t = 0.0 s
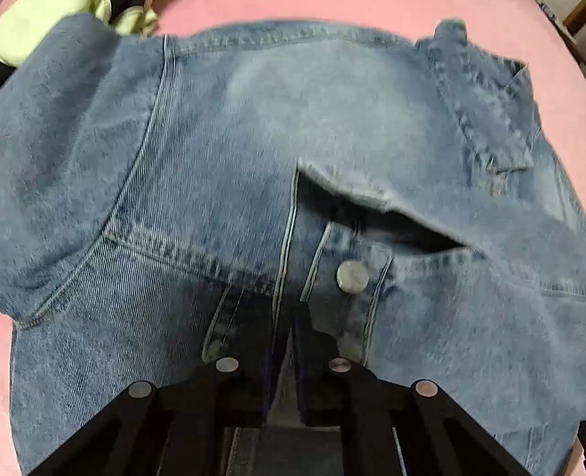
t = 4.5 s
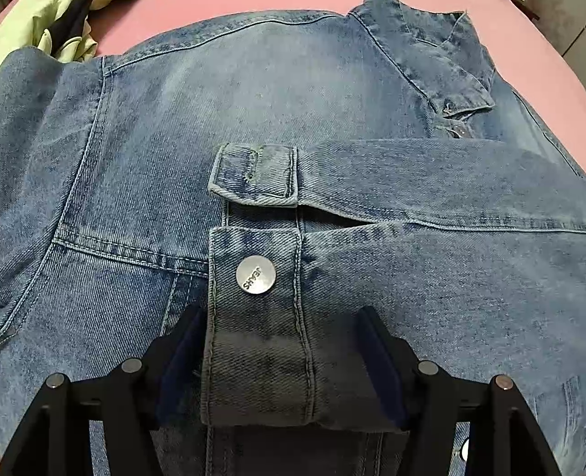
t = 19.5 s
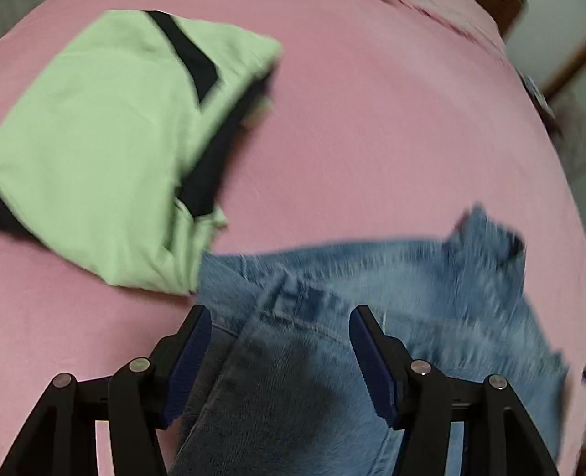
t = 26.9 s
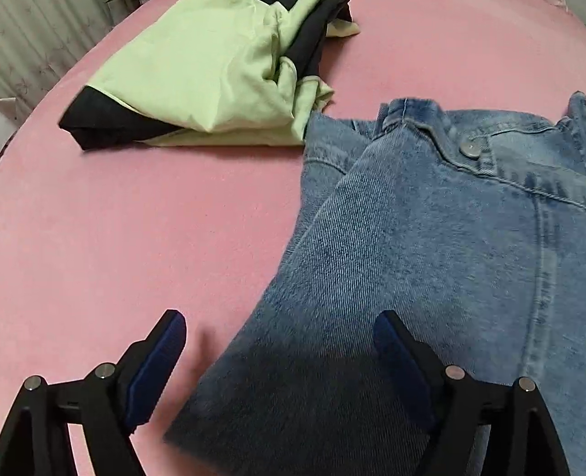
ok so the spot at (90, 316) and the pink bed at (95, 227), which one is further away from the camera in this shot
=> the pink bed at (95, 227)
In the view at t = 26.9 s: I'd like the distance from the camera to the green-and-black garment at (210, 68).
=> 159 millimeters
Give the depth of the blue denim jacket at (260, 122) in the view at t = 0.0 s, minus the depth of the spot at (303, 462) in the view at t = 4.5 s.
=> 42 millimeters
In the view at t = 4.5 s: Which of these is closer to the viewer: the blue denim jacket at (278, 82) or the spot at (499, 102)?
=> the blue denim jacket at (278, 82)
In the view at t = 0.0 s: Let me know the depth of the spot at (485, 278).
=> 137 millimeters
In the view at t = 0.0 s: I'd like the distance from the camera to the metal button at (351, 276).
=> 121 millimeters
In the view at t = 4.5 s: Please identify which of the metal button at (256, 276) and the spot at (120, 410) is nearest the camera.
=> the spot at (120, 410)
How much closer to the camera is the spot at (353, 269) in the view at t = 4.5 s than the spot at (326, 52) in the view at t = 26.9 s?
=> 114 millimeters
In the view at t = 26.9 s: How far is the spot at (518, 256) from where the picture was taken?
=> 112 millimeters
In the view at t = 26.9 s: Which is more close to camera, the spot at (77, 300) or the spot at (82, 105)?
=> the spot at (77, 300)
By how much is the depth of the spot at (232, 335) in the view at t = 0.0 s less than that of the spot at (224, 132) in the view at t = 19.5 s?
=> 85 millimeters
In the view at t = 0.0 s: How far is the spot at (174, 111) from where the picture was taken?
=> 124 millimeters
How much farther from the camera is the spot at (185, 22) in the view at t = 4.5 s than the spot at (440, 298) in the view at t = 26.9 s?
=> 57 millimeters
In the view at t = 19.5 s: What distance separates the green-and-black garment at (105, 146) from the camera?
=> 163 millimeters
